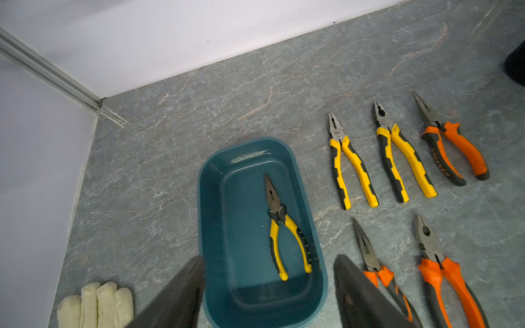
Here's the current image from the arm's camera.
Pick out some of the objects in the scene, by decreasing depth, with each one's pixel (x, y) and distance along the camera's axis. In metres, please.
- yellow black pliers: [339, 141]; 0.335 m
- yellow black pliers: [386, 131]; 0.323 m
- white glove: [104, 306]; 0.319 m
- yellow black pliers: [277, 213]; 0.314 m
- orange black pliers: [431, 135]; 0.304 m
- teal plastic tray: [244, 287]; 0.292 m
- orange black pliers: [374, 269]; 0.265 m
- orange black pliers: [435, 266]; 0.245 m

